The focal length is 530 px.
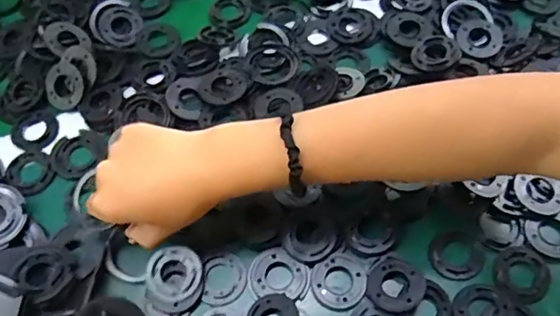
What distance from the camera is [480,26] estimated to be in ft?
1.740

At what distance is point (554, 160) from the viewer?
0.339 m

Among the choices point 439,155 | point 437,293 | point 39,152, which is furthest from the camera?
point 39,152

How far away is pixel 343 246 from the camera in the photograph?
0.441 meters

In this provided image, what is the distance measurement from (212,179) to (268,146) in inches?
1.79

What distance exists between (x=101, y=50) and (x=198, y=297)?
0.865 ft

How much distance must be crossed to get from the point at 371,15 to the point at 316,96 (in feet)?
0.399

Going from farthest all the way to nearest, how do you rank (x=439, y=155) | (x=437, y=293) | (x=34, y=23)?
1. (x=34, y=23)
2. (x=437, y=293)
3. (x=439, y=155)

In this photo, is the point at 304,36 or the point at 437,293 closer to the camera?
the point at 437,293

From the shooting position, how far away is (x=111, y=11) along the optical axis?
22.18 inches

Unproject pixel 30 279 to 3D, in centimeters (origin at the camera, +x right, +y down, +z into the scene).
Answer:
(-19.7, 9.6, 42.4)

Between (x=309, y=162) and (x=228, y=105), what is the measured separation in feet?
0.572

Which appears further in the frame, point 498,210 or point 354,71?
point 354,71

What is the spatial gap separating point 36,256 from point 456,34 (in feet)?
1.436

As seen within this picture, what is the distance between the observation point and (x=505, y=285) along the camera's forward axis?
1.373ft

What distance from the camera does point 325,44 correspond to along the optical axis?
21.36 inches

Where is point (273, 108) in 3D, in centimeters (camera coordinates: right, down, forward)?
(-0.6, -4.5, 49.3)

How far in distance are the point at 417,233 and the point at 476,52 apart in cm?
19.4

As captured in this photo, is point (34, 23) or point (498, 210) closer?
point (498, 210)

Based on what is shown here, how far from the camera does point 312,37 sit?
0.549 m

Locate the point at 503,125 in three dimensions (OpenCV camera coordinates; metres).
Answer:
(0.140, -0.020, 0.332)

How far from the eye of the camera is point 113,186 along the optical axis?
0.373 m

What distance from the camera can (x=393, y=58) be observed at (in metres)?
0.521
